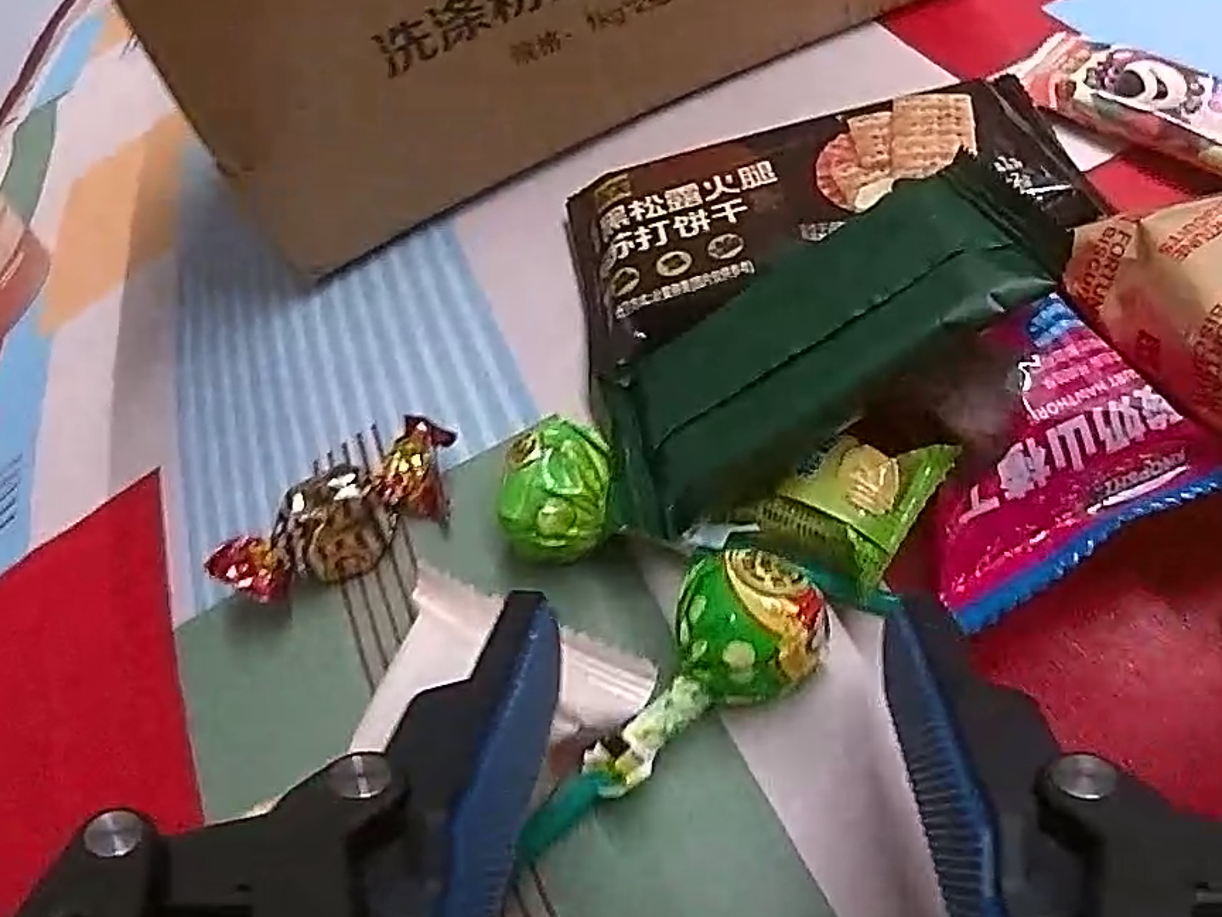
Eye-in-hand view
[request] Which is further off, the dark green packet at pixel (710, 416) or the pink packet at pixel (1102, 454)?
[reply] The dark green packet.
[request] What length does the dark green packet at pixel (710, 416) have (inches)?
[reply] 3.5 inches.
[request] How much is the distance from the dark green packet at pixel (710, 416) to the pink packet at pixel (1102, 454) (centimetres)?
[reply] 6.7 centimetres.
